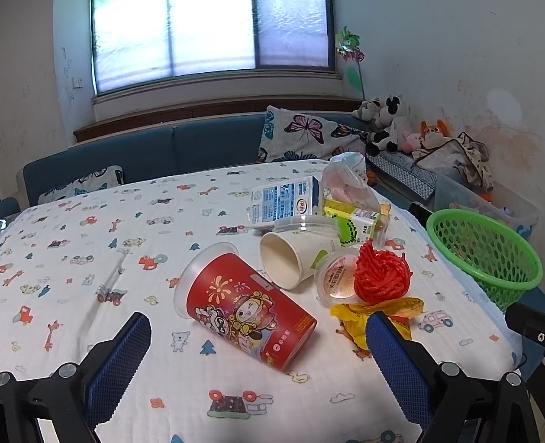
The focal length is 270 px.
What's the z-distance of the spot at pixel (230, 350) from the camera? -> About 0.24 m from the camera.
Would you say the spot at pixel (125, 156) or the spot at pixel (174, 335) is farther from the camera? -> I think the spot at pixel (125, 156).
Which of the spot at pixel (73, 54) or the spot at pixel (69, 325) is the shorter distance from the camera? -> Closer: the spot at pixel (69, 325)
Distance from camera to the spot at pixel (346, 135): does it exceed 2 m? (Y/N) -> N
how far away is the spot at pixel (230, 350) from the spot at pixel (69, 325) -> I'd say 0.21 m.
